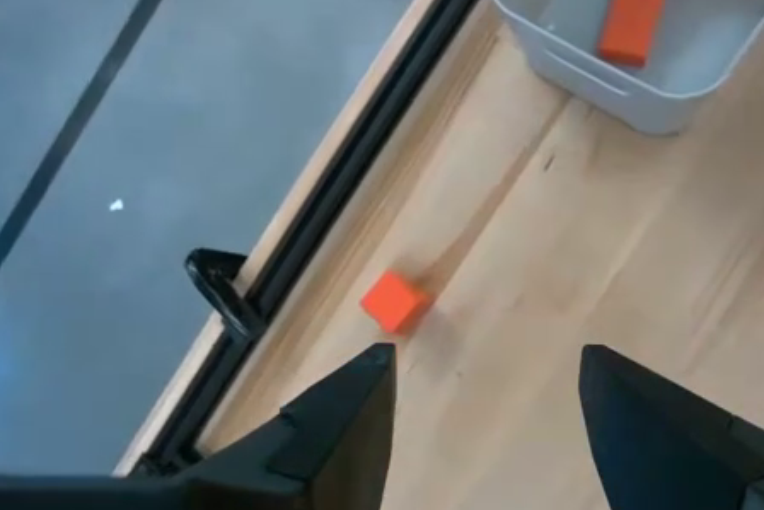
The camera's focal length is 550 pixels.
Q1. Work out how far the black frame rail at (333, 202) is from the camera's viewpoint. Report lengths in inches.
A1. I'd estimate 15.5 in.

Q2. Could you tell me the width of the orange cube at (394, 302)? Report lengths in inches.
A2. It's about 1.4 in across.

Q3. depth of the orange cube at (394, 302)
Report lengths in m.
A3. 0.356 m or so.

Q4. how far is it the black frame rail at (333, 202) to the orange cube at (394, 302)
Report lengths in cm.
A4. That's roughly 9.2 cm.

